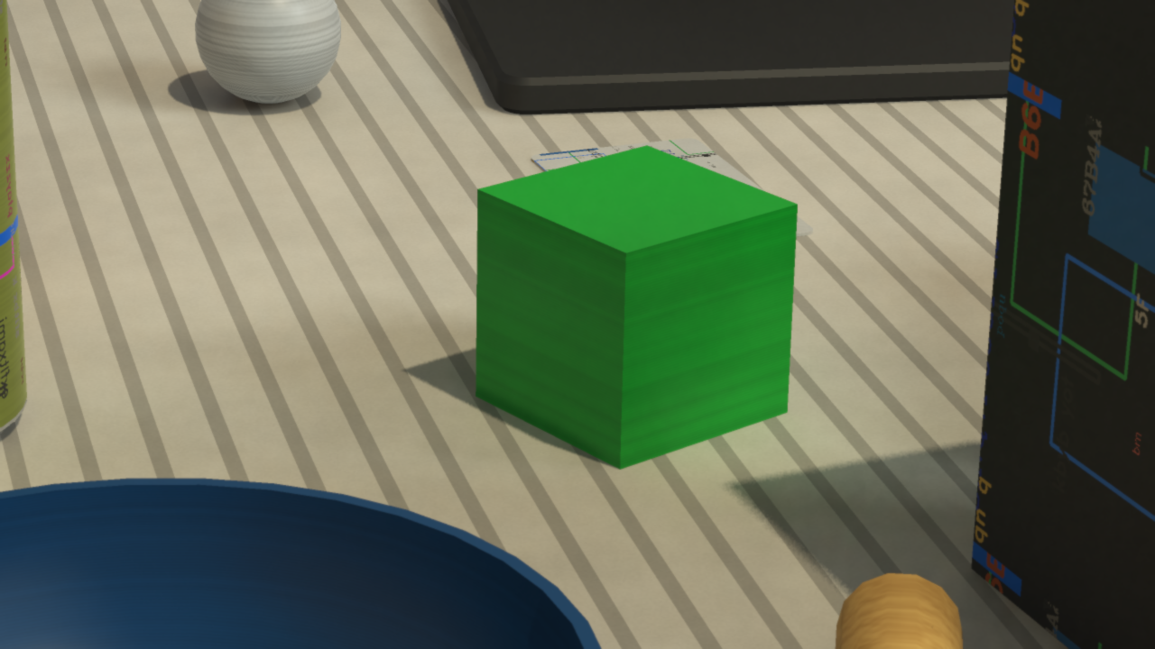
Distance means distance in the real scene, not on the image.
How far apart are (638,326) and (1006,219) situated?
104 millimetres

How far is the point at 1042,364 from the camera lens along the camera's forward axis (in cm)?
63.0

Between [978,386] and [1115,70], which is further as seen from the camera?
[978,386]

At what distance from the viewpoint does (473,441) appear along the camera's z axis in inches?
28.67

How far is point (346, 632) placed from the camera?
0.58 metres

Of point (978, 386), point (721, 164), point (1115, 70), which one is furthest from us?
point (721, 164)

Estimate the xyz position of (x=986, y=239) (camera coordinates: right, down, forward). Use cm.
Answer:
(11.4, -2.4, 86.2)

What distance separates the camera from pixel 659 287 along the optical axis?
705mm

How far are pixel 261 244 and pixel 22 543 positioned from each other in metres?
0.27

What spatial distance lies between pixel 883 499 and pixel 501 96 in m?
0.29

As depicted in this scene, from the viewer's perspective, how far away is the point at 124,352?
774mm

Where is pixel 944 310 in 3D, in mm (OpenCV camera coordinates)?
(96, -4, 811)

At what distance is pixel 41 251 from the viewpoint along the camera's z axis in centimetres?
83.8

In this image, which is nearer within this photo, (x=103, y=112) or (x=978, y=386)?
(x=978, y=386)

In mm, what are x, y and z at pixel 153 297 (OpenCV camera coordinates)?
(-111, -7, 809)

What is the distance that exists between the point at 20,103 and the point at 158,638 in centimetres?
40.0

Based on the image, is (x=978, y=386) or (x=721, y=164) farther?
(x=721, y=164)

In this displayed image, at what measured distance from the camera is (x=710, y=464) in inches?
28.29

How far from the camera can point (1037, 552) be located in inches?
25.30

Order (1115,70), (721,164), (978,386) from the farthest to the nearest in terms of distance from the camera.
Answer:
(721,164) > (978,386) > (1115,70)

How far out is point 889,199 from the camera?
2.922ft

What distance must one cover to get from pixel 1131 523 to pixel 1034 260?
0.06 meters
